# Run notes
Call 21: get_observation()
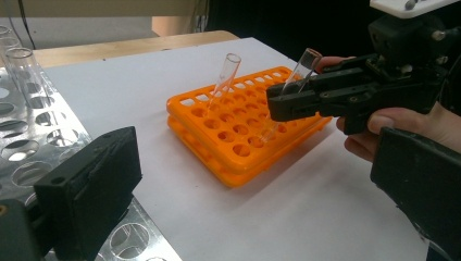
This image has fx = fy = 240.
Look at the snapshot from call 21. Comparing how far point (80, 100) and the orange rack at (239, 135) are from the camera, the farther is point (80, 100).
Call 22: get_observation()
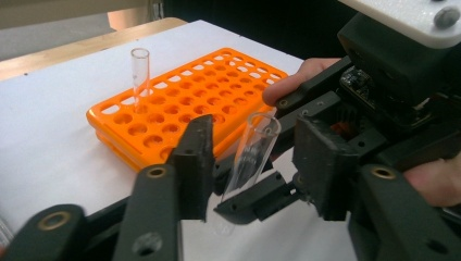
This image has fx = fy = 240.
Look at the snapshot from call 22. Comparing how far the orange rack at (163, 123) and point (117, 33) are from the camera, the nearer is the orange rack at (163, 123).
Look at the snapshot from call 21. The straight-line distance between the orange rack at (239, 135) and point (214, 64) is 26 cm.
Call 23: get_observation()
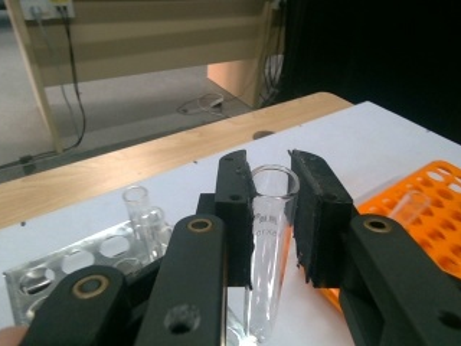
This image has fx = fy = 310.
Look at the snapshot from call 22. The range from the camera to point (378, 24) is 10 cm.
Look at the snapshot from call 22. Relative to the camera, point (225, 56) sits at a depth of 36 cm.
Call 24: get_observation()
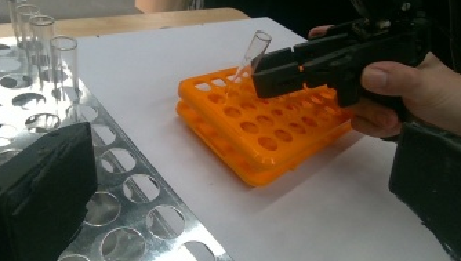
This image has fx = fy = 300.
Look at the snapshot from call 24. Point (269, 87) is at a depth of 26 cm.
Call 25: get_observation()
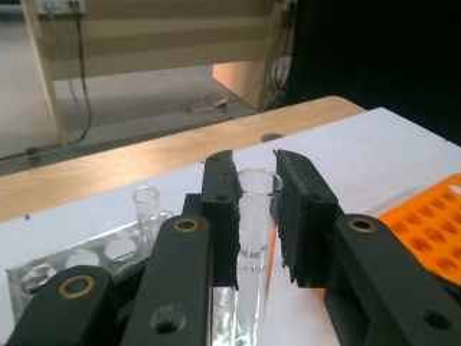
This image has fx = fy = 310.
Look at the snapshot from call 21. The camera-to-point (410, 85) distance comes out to 18 cm.
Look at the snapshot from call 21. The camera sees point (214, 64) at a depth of 47 cm.
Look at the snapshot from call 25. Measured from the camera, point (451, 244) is 27 cm away.
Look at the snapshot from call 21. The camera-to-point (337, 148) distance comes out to 35 cm.
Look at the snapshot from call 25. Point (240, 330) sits 10 cm from the camera.
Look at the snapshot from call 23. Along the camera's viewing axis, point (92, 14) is 131 cm out.
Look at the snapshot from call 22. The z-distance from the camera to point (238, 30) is 131 cm.
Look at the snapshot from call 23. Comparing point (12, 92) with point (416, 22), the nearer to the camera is point (416, 22).
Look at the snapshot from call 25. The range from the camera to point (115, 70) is 148 cm.
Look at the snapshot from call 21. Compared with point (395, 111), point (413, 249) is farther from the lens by 6 cm.
